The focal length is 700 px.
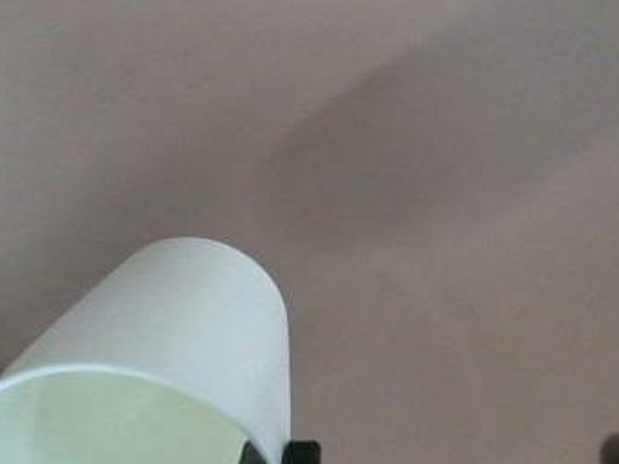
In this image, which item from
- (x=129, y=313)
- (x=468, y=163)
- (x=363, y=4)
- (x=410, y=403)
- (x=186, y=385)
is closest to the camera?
(x=186, y=385)

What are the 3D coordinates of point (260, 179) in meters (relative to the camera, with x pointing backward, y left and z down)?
(-0.283, 0.019, -0.021)

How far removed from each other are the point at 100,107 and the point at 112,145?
0.61 inches

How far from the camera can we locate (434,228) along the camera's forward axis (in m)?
0.292

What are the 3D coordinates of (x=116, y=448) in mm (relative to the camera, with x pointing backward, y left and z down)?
(-199, 55, 61)

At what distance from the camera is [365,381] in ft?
1.041

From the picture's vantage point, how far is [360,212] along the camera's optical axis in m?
0.288

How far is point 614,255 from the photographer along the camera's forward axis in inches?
11.73

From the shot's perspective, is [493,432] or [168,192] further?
[493,432]

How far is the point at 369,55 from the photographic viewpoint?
26.6cm

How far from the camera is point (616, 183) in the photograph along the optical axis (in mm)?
286

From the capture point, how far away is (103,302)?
17.1cm

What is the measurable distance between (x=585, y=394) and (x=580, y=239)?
7.9cm

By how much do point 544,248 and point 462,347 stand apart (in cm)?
5.7

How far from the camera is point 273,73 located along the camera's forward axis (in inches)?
10.53

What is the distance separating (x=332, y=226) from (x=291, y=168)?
30 mm

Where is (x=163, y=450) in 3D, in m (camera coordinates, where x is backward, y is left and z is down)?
(-0.204, 0.042, 0.063)

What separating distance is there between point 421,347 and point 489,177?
0.082 meters

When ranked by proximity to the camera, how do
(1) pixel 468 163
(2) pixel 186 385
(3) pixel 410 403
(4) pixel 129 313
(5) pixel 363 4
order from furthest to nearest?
(3) pixel 410 403 > (1) pixel 468 163 > (5) pixel 363 4 > (4) pixel 129 313 > (2) pixel 186 385

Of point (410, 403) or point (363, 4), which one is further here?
point (410, 403)

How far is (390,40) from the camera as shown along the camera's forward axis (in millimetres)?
264

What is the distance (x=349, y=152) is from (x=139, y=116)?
0.083m

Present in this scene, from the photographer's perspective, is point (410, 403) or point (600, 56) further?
point (410, 403)
